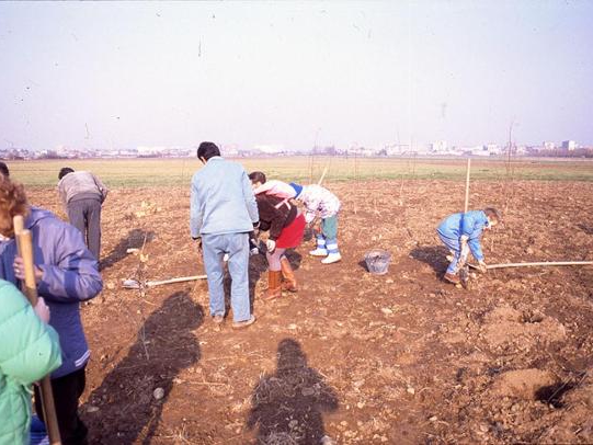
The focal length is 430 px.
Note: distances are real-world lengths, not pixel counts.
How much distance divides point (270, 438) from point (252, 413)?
357mm

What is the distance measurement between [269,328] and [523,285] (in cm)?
380

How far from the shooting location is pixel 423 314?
17.7 ft

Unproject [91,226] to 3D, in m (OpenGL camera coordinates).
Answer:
(-3.30, -0.06, -6.90)

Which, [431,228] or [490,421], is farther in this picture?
[431,228]

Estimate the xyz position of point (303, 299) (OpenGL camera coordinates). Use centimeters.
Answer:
(9, -106, -594)

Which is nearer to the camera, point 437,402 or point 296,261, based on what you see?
point 437,402

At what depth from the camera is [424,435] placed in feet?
10.4

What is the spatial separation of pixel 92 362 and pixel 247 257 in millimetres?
1913

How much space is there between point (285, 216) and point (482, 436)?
335 centimetres

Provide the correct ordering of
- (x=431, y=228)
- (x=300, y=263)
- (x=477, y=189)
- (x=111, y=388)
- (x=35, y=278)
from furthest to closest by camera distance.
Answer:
1. (x=477, y=189)
2. (x=431, y=228)
3. (x=300, y=263)
4. (x=111, y=388)
5. (x=35, y=278)

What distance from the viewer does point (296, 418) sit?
339 cm

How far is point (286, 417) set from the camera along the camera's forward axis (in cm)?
341

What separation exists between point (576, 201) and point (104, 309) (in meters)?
15.7

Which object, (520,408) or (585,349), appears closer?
(520,408)

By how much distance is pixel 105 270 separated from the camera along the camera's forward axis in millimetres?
7617

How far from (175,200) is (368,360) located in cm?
1477

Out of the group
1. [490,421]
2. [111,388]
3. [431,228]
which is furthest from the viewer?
[431,228]

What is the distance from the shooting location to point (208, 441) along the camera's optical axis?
3.17m

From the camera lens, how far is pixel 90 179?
6779mm

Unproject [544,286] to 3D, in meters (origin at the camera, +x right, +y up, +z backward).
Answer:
(3.57, -0.92, -6.27)

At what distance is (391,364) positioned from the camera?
4.20 meters

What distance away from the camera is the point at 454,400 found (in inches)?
139
